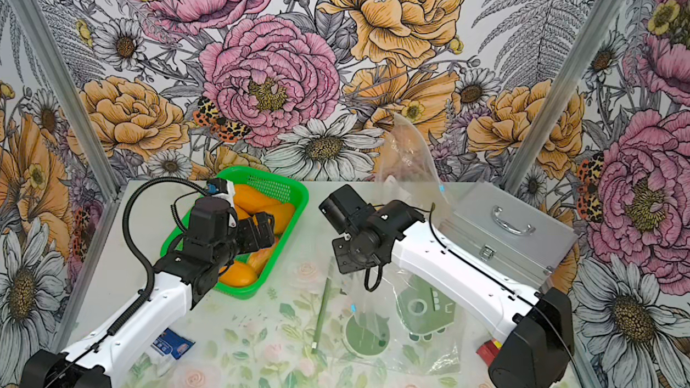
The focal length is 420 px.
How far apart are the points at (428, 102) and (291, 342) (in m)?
0.683
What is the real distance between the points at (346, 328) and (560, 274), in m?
0.573
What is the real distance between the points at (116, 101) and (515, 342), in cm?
101.7
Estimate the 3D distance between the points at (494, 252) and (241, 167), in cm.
70.1
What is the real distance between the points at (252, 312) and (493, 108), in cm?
80.4
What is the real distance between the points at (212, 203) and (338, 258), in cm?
25.4
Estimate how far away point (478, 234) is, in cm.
93.6
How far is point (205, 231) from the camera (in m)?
0.636
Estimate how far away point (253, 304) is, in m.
0.993
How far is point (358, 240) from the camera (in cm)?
61.7
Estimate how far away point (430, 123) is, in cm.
111.0
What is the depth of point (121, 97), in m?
1.050
